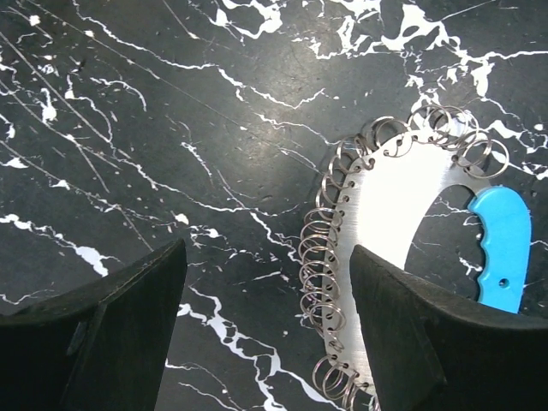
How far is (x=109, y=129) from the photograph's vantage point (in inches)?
8.37

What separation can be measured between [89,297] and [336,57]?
0.18 m

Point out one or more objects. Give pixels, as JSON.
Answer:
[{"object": "ring coil", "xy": [321, 258]}, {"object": "blue band", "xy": [501, 248]}]

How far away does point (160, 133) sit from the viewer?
21.1cm

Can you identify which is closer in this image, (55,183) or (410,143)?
(410,143)

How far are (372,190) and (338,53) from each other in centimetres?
8.4

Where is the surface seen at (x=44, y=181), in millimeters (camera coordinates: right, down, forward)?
(-148, -18, 220)

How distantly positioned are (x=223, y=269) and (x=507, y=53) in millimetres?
213

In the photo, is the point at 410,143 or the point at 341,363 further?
the point at 341,363

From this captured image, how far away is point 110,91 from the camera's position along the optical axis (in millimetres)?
209

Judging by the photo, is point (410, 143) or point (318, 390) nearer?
point (410, 143)

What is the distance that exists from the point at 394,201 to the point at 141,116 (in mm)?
165

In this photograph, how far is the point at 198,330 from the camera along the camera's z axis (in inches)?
8.90

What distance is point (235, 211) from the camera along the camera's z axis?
0.702 feet

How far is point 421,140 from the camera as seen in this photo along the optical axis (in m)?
0.20

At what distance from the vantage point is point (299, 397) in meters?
0.23

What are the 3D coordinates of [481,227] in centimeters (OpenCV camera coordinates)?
(13.2, 1.2, 20.5)

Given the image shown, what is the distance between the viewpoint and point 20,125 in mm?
216
